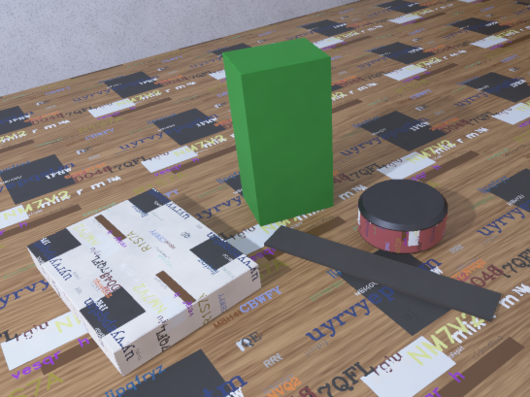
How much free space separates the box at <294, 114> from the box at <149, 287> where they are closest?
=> ~2.2 inches
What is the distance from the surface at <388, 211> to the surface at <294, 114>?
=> ~4.9 inches
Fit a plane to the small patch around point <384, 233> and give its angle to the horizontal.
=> ~89 degrees
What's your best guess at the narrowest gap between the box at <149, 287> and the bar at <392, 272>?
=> ~1.6 inches
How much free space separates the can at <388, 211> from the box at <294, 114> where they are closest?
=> ~1.4 inches
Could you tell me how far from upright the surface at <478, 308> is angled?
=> ~89 degrees
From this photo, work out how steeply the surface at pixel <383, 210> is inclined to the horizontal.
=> ~0 degrees
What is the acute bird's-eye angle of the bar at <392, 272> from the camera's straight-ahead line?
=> ~53 degrees
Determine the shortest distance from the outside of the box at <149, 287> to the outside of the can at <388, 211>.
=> ~4.4 inches
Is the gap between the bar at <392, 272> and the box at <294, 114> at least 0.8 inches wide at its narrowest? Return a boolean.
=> false
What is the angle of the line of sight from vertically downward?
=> ~56 degrees
